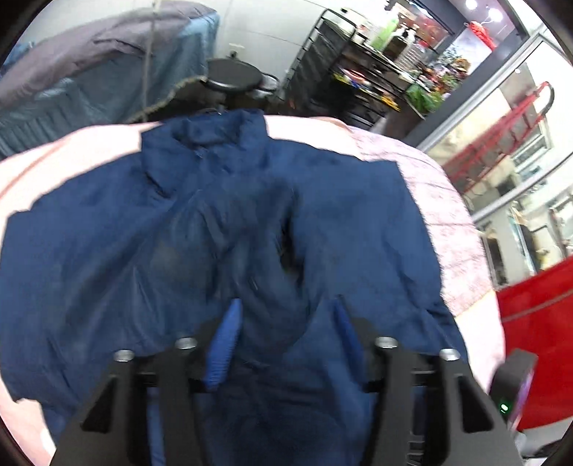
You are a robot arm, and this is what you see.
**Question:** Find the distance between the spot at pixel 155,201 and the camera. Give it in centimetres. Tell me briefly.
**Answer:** The spot at pixel 155,201 appears at a camera distance of 20.4 cm.

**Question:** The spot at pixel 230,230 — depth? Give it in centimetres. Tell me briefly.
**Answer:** The spot at pixel 230,230 sits 19.5 cm from the camera.

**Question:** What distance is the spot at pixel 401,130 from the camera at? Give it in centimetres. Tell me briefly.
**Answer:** Relative to the camera, the spot at pixel 401,130 sits at a depth of 176.0 cm.

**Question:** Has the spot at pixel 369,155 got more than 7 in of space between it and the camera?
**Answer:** Yes

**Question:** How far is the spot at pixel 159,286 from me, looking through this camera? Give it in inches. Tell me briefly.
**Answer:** Along the camera's viewing axis, the spot at pixel 159,286 is 5.8 in out.

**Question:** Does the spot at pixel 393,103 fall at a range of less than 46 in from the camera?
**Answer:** Yes

